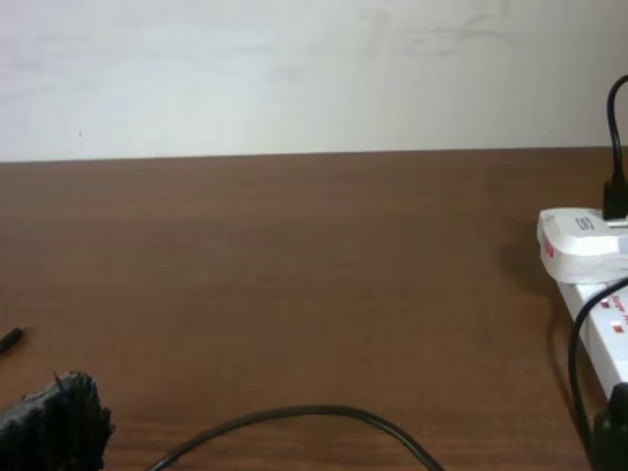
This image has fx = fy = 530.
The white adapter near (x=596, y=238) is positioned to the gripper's right.
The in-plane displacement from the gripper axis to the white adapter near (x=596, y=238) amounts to 156 mm to the right and 87 mm down.
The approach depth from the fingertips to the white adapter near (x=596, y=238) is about 234 mm.
